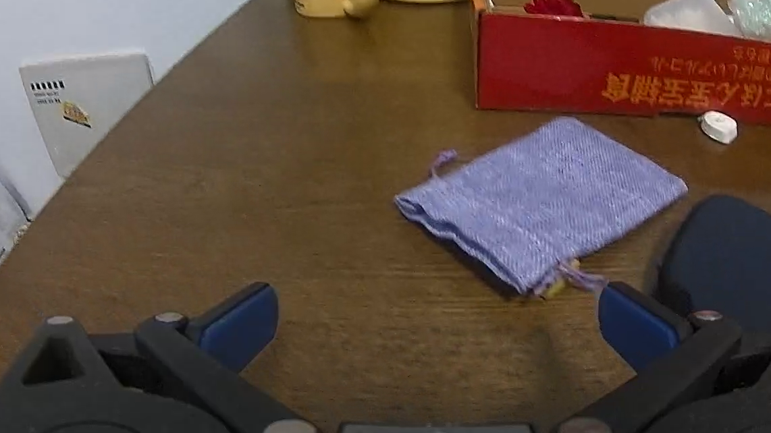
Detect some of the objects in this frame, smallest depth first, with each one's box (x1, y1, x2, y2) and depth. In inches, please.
- purple fabric pouch: [395, 118, 687, 294], 10.1 in
- small white object: [699, 111, 738, 144], 12.6 in
- small white object: [20, 52, 153, 178], 36.8 in

